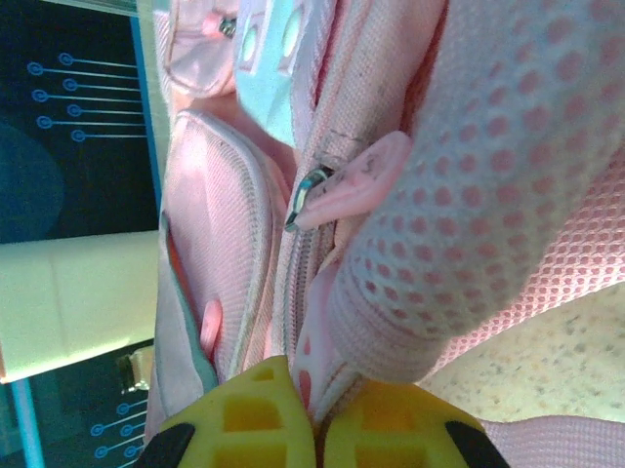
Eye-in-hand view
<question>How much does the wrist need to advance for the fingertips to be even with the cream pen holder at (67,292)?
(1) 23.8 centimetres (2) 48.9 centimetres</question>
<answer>(1) 23.8 centimetres</answer>
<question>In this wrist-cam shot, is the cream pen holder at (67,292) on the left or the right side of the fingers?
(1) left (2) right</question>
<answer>(1) left</answer>
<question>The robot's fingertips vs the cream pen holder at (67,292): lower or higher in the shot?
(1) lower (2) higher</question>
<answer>(1) lower</answer>
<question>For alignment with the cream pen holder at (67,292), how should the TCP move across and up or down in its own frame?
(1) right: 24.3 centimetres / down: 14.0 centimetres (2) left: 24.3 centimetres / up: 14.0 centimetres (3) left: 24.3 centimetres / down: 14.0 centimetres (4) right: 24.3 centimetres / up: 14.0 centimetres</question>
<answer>(3) left: 24.3 centimetres / down: 14.0 centimetres</answer>
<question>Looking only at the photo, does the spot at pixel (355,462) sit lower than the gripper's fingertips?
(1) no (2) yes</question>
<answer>(2) yes</answer>
